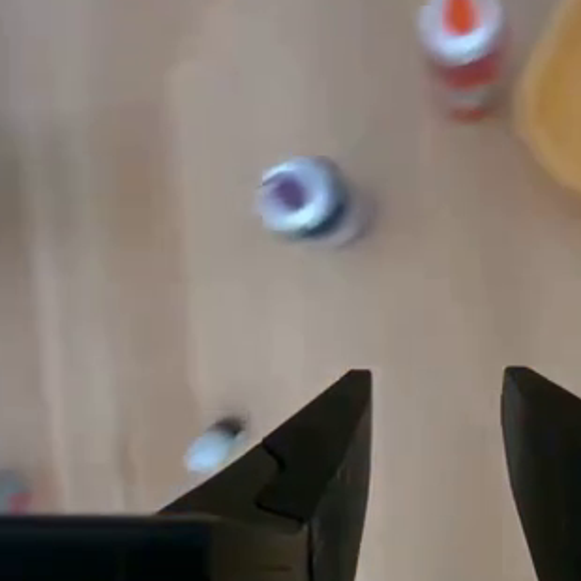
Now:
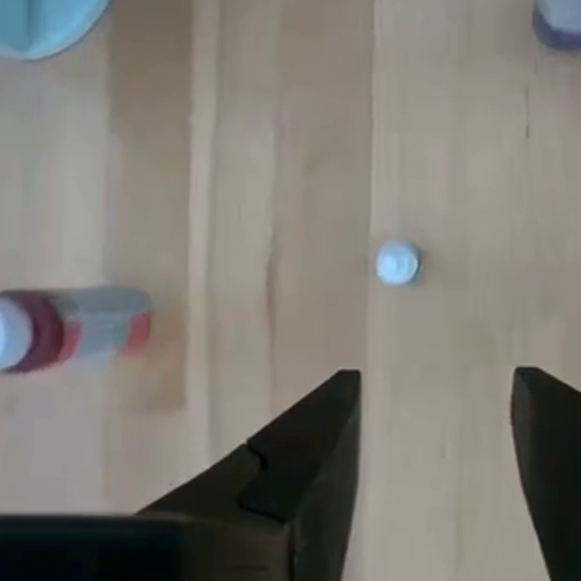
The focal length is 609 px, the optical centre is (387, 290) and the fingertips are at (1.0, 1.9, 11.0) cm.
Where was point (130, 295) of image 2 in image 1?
[6, 474]
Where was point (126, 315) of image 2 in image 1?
[5, 493]
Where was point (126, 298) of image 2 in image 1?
[3, 477]
